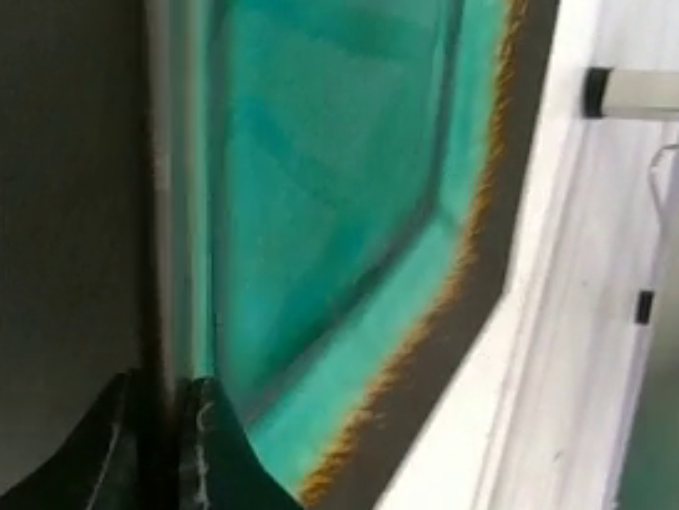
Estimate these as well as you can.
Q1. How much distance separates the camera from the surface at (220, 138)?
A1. Around 6.4 inches.

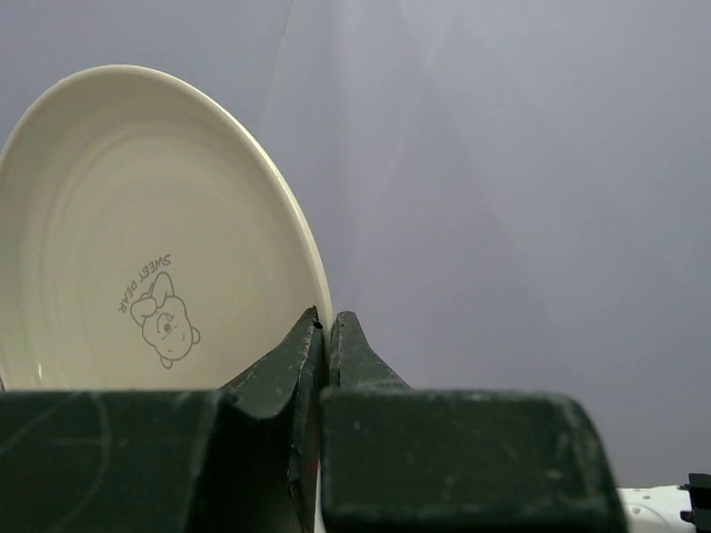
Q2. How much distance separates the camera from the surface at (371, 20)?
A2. Around 26.3 inches.

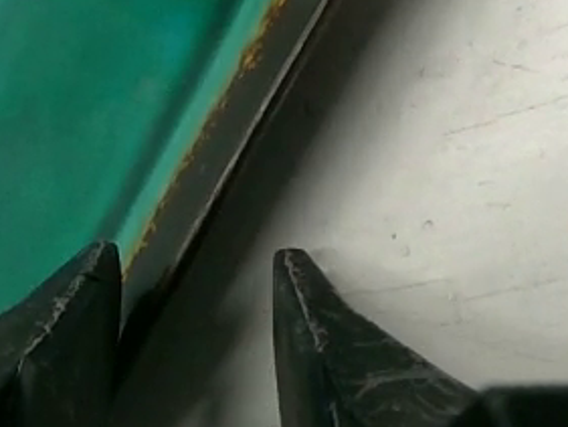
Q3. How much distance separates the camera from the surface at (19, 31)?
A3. Around 9.3 inches.

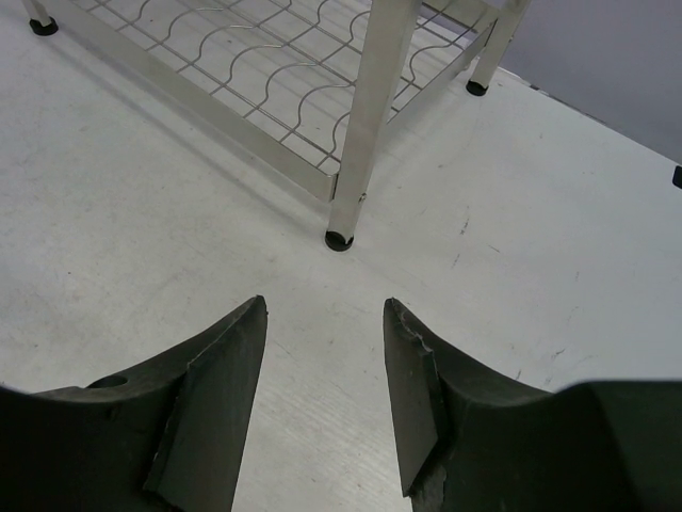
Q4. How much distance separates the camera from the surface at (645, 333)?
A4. Around 13.5 inches.

